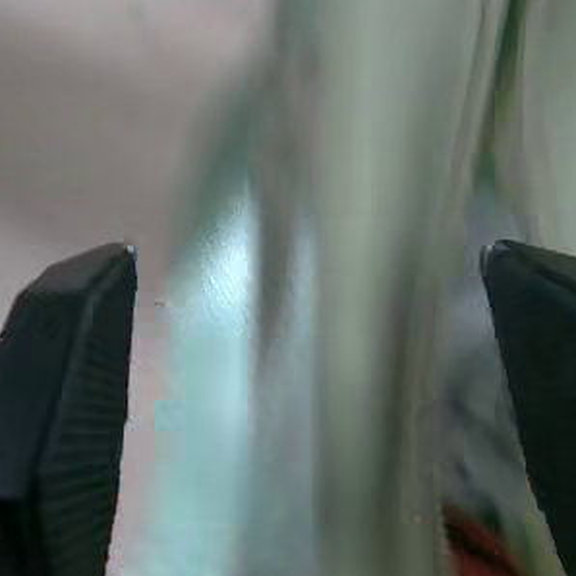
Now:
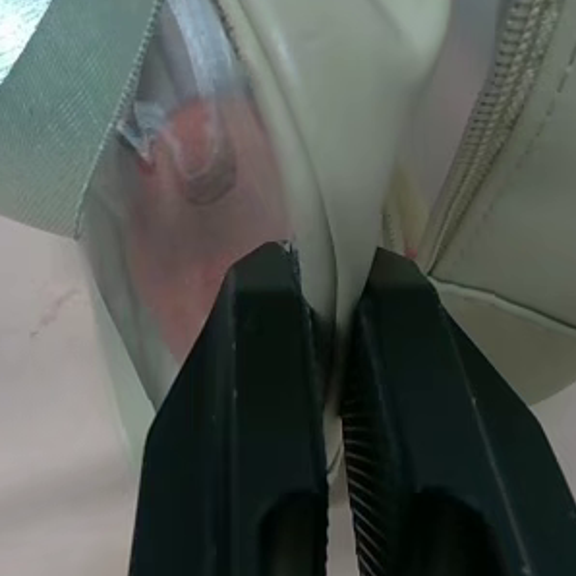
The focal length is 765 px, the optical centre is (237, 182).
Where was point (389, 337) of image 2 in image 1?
on the gripper
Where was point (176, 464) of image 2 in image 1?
on the gripper
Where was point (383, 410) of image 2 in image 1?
on the gripper
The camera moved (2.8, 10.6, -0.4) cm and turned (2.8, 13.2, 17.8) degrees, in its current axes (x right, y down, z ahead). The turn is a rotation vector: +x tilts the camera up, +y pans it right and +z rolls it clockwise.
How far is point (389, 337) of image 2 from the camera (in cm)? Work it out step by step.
Same point in image 1: it moves with the camera, so can't triangulate
Depth ≈ 7.1 cm
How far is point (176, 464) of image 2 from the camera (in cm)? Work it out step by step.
Same point in image 1: it moves with the camera, so can't triangulate
Depth ≈ 6.5 cm
